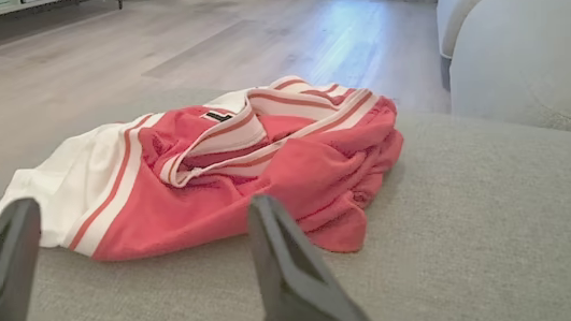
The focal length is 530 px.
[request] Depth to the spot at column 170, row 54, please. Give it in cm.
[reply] About 215.3 cm from the camera.
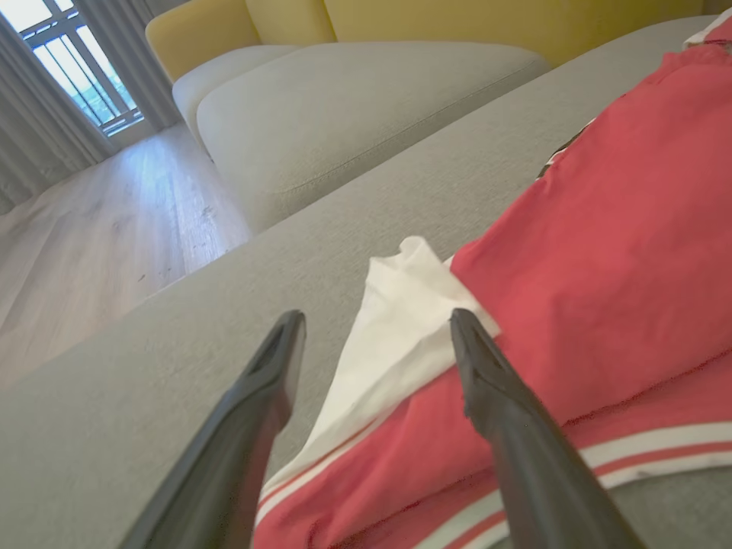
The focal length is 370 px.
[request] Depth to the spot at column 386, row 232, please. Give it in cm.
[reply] About 27.3 cm from the camera.
